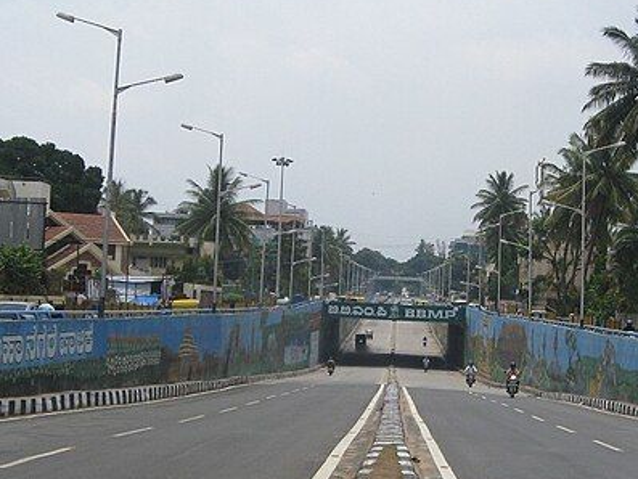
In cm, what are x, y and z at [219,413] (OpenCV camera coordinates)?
(-258, 454, 3046)

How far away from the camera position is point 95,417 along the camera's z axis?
2737 cm

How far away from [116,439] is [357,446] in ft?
13.4

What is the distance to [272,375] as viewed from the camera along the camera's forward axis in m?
73.4

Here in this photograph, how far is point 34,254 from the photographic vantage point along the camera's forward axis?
54.8 meters

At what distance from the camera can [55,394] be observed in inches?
1198

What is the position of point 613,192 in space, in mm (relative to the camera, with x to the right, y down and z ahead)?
(17920, -2891, 70074)

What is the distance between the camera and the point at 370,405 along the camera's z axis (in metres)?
36.2

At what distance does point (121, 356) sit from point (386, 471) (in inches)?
931

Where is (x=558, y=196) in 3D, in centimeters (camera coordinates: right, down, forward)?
(1589, -283, 7651)

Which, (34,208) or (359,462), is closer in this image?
(359,462)

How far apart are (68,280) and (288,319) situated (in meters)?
17.7

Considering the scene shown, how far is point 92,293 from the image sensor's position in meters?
59.6

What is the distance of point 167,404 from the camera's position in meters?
36.6

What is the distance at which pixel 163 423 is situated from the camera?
25.3m

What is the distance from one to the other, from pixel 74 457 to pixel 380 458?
4298 millimetres

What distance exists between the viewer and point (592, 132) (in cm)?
6217

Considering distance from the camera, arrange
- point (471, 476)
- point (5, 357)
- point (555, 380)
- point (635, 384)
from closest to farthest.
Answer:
point (471, 476), point (5, 357), point (635, 384), point (555, 380)

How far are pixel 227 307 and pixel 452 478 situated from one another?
57288 mm

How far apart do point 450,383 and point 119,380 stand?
143 feet

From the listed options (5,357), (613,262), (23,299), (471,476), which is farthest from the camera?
(613,262)

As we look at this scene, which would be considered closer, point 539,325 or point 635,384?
point 635,384

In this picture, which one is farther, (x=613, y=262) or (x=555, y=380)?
(x=613, y=262)
